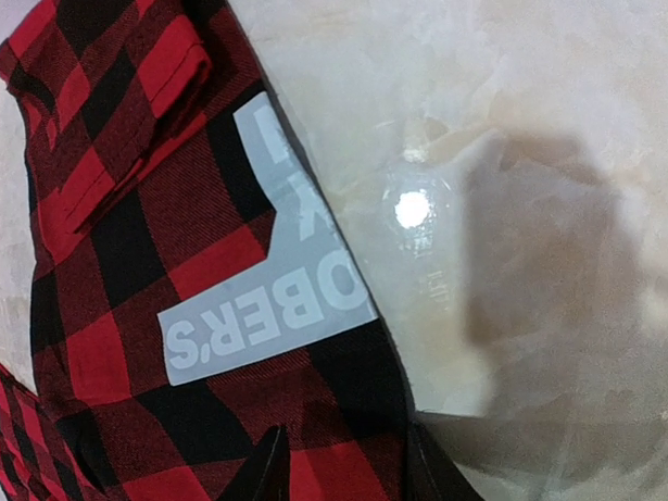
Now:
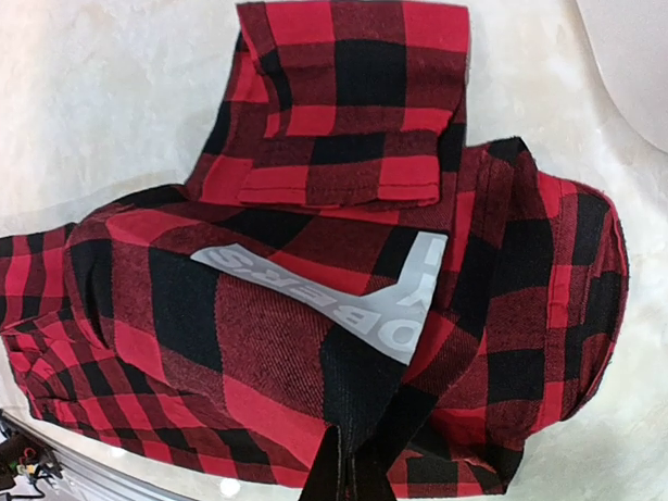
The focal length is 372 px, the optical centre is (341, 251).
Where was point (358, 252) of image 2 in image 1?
moved
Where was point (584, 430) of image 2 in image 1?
out of view
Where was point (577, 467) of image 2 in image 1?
out of view
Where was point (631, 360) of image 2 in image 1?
out of view
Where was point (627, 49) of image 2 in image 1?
out of view
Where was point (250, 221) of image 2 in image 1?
moved
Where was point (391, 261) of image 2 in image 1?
moved
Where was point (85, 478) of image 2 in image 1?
out of view
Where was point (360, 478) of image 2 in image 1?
on the gripper
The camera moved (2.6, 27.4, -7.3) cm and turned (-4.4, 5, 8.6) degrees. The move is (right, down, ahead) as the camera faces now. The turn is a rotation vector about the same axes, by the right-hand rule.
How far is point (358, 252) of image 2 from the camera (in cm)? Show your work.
Match in image 1: it moved, so can't triangulate
Depth: about 16.7 cm
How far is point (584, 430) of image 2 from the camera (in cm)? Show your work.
Match in image 1: out of view, so can't triangulate
Depth: about 20.6 cm
